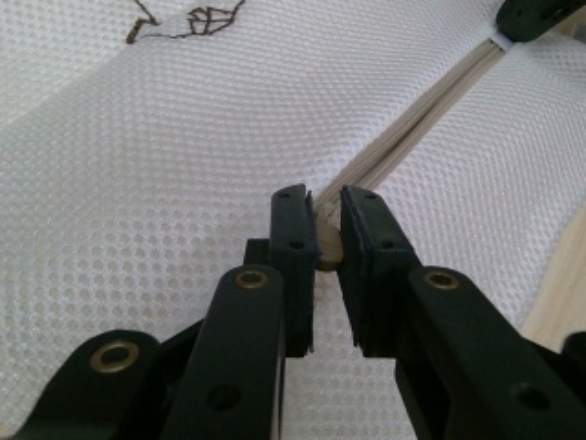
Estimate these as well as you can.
pixel (189, 316) observed depth - 0.12 metres
pixel (174, 195) depth estimate - 0.14 metres
more distant: pixel (237, 220) or pixel (581, 105) - pixel (581, 105)
pixel (134, 186) distance to camera - 0.14 metres
farther target (pixel (174, 59), pixel (143, 171)) - pixel (174, 59)
